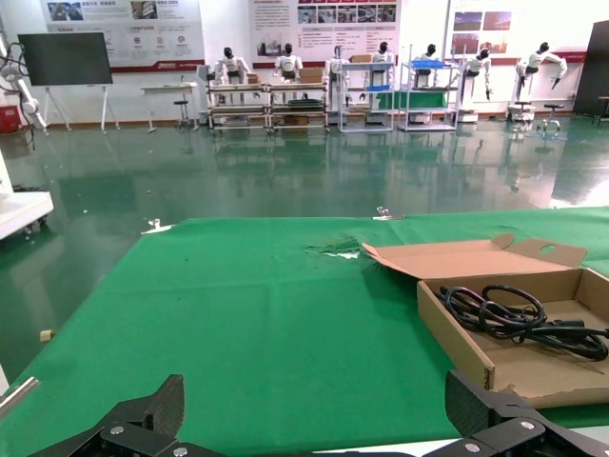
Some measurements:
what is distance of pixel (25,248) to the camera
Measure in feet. The camera is 8.1 feet from pixel (25,248).
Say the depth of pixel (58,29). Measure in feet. 17.8 feet.
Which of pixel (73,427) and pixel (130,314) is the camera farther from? Pixel (130,314) lies farther out.
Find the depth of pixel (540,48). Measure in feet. Somewhere near 18.3 feet.
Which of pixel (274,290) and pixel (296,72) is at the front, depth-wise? The nearer one is pixel (274,290).
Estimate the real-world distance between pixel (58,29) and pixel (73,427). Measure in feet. roughly 22.3 feet
